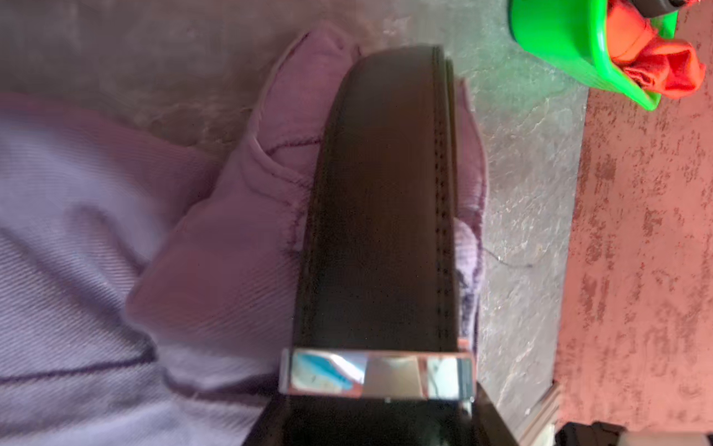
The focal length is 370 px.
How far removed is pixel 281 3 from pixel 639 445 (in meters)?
0.231

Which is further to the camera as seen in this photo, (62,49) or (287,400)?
(62,49)

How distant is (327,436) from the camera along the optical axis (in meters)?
0.082

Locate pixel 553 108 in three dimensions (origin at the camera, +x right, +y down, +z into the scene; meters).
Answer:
(0.275, -0.150, 0.492)

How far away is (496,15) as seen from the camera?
35.0 cm

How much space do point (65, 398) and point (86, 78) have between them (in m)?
0.113

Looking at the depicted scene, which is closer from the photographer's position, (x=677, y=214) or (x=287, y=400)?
(x=287, y=400)

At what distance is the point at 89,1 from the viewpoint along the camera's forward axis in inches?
5.72

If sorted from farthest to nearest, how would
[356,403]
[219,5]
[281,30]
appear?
[281,30]
[219,5]
[356,403]

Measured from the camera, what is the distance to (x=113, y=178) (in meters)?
0.149

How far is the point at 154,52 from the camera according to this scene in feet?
0.537

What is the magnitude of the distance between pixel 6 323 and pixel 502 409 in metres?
0.555

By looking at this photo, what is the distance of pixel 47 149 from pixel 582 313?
778 millimetres

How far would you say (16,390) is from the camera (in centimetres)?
13.9

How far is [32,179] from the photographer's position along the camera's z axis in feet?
0.442

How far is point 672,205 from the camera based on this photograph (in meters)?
0.564

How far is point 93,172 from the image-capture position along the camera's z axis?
145mm

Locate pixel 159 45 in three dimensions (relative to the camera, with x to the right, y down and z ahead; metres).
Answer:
(-0.086, -0.074, 0.164)

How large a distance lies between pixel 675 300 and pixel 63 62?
0.778 meters

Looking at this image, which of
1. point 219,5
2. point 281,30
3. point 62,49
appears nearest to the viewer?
point 62,49

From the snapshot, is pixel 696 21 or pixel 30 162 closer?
pixel 30 162

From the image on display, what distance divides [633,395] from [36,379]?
80.3cm

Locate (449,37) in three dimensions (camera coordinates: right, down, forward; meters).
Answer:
(0.080, -0.150, 0.305)
